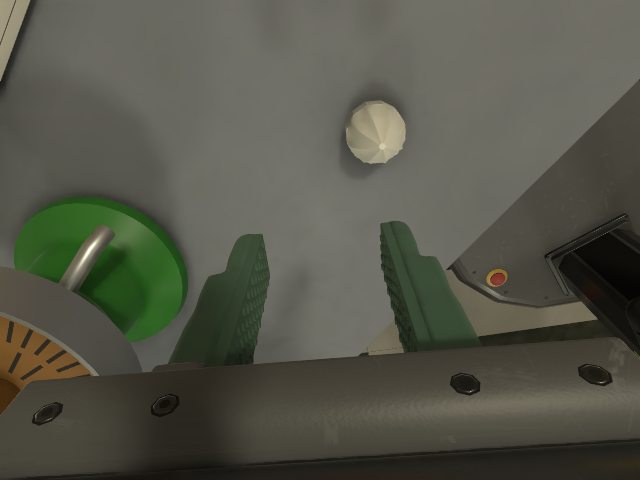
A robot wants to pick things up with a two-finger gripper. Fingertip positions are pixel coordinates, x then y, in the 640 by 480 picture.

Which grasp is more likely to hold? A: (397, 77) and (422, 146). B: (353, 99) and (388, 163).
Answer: B

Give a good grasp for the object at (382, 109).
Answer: [[343, 84], [399, 175]]

